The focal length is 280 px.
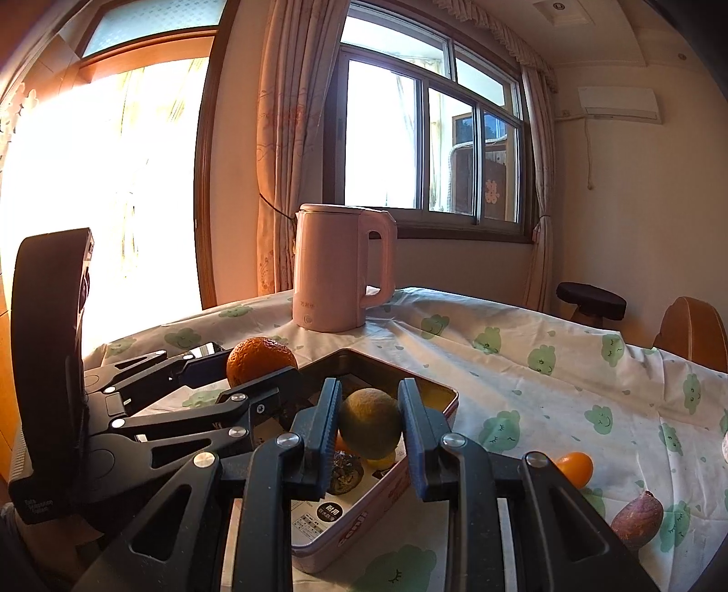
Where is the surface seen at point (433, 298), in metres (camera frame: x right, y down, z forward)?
(0.120, -0.028, 0.496)

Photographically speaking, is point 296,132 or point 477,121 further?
point 477,121

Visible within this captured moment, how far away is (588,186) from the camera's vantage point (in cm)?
164.4

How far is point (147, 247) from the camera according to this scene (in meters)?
0.850

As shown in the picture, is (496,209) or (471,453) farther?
(496,209)

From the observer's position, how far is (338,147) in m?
1.093

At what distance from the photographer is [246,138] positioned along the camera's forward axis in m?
0.860

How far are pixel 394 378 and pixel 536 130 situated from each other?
94.84 inches

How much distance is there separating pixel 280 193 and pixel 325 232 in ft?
2.119

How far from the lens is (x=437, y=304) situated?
481 mm

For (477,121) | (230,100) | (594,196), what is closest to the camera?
(230,100)

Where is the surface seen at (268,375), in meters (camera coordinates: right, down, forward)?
(-0.053, 0.033, 0.141)

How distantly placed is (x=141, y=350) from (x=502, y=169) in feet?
7.848

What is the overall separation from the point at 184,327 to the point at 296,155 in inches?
31.18

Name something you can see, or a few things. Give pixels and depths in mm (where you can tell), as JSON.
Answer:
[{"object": "smaller greenish-yellow fruit", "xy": [369, 423], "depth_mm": 99}, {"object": "purplish wrinkled fruit", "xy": [637, 517]}, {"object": "small orange fruit", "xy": [575, 466]}]

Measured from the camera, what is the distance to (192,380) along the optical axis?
0.483ft

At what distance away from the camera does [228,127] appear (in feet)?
2.678

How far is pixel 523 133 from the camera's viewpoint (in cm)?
171.1
